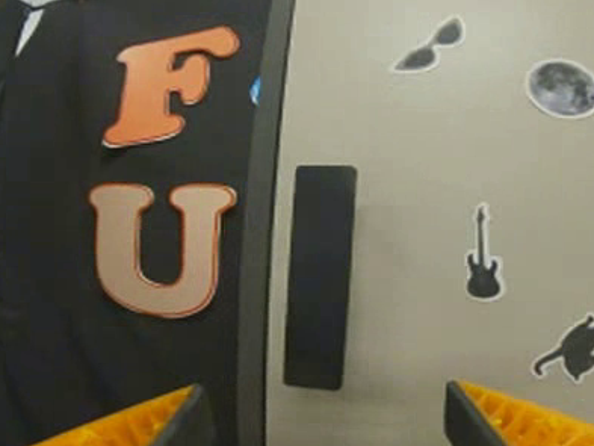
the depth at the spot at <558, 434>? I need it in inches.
3.8 inches

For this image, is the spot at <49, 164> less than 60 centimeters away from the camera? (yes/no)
no

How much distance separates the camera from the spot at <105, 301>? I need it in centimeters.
98.6 centimeters

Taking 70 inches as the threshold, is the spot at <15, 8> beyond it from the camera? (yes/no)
no

